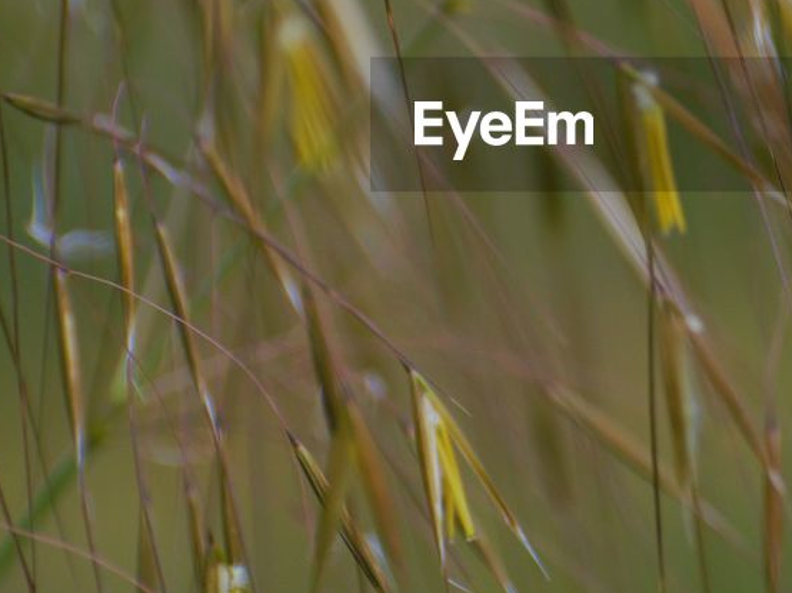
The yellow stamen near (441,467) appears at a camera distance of 33.0 centimetres.
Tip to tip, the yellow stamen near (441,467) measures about 2.4 centimetres.
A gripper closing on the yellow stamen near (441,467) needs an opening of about 0.5 centimetres.
